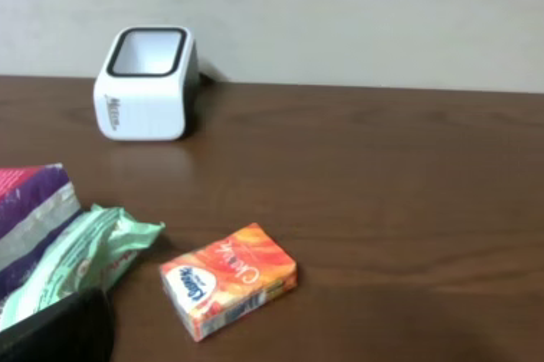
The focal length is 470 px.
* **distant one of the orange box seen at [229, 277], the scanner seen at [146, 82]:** the scanner
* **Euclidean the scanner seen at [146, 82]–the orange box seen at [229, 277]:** 25.7 centimetres
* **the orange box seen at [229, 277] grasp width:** 7.3 centimetres
